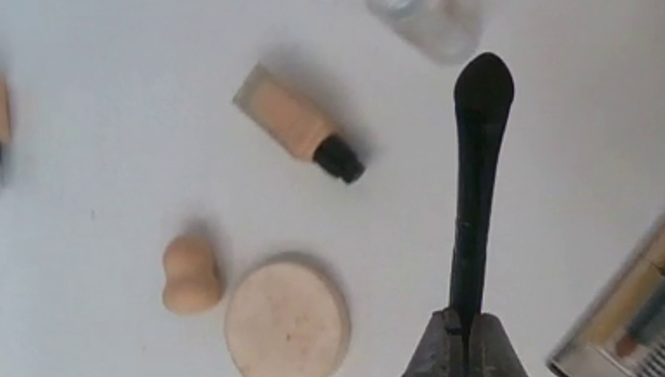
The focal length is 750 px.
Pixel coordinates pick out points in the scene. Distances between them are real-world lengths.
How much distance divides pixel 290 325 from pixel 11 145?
287 millimetres

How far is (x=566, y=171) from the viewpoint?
442mm

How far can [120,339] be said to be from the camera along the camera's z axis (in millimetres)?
578

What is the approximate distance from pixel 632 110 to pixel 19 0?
19.09 inches

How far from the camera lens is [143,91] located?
59.0 centimetres

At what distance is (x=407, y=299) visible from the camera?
481 mm

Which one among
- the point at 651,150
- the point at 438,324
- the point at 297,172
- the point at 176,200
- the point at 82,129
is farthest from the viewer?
the point at 82,129

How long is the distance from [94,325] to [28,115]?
17.4cm

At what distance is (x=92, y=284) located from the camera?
1.947 ft

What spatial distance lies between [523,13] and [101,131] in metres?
0.327

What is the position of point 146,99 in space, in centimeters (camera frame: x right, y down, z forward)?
(-13.2, -6.4, 58.8)

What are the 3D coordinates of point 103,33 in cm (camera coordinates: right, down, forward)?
(-16.7, -11.5, 61.2)

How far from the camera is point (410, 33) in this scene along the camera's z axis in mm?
427

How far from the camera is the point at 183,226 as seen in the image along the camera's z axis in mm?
563

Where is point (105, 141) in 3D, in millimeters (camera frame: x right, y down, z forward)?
(-165, -33, 602)

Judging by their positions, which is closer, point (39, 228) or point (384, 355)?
point (384, 355)

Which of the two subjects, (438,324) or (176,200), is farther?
(176,200)

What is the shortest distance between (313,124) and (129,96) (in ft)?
0.570

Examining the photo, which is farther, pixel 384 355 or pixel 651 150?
pixel 384 355

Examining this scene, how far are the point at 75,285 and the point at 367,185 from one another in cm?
24.6

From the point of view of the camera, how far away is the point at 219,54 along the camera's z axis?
56.3 centimetres

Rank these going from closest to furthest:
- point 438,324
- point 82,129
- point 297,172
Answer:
point 438,324 < point 297,172 < point 82,129

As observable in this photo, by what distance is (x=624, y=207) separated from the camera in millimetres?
424
